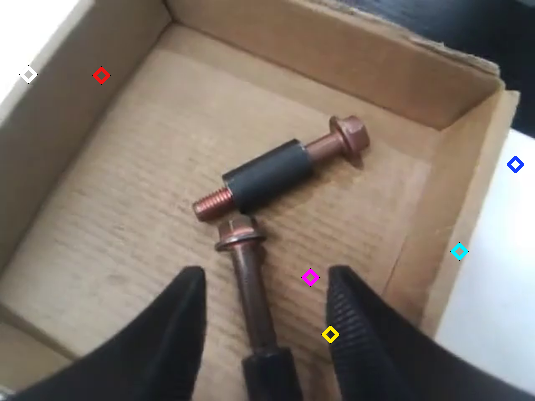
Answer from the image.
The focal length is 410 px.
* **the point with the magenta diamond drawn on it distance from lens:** 16.1 centimetres
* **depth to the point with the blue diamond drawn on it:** 17.2 centimetres
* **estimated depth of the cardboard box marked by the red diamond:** 17.5 centimetres
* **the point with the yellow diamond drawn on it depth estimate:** 11.6 centimetres
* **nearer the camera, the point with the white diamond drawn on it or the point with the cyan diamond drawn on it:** the point with the cyan diamond drawn on it
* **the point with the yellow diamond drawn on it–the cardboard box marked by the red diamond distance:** 13.8 centimetres
